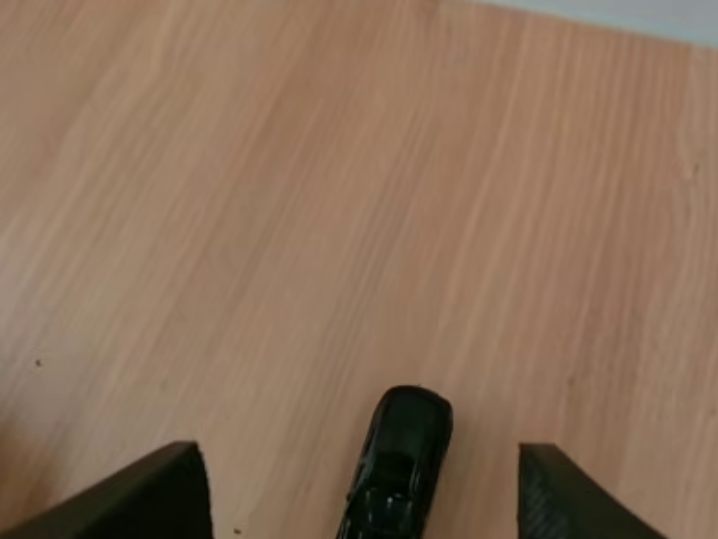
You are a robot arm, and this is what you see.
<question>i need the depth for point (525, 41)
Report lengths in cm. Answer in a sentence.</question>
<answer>The depth at point (525, 41) is 33.7 cm.</answer>
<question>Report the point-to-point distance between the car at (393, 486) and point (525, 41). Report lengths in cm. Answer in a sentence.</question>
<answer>Between the car at (393, 486) and point (525, 41), the distance is 22.2 cm.</answer>
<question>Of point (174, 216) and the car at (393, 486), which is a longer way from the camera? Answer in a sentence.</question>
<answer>Of point (174, 216) and the car at (393, 486), the camera is farther from point (174, 216).</answer>
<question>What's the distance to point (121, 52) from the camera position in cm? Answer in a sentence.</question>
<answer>In this image, the depth of point (121, 52) is roughly 36.0 cm.</answer>
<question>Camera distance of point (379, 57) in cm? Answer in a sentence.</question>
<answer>As far as I can tell, point (379, 57) is 34.1 cm from the camera.</answer>
